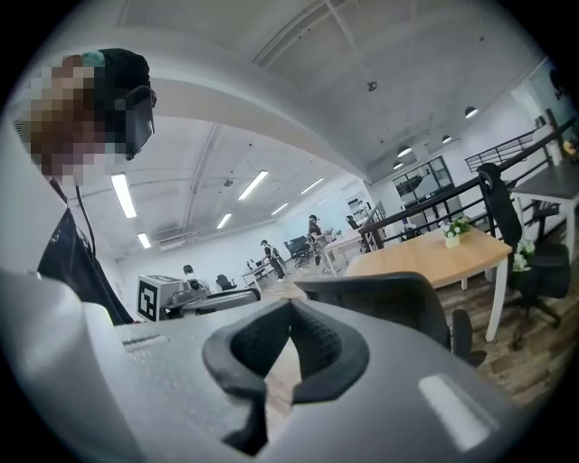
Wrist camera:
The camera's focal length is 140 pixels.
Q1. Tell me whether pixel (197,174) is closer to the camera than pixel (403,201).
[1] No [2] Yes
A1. 2

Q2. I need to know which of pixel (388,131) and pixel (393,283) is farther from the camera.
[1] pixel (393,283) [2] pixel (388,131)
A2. 2

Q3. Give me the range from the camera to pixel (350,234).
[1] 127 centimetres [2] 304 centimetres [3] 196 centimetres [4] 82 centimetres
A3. 2

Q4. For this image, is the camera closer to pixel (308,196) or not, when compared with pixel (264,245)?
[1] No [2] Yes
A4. 1

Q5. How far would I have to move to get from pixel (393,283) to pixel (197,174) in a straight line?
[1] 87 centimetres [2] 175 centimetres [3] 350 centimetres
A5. 3

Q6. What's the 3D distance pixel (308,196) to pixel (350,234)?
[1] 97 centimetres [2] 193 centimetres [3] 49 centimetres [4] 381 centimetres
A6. 4

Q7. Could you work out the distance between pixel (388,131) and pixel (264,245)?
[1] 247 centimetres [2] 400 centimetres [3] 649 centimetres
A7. 3

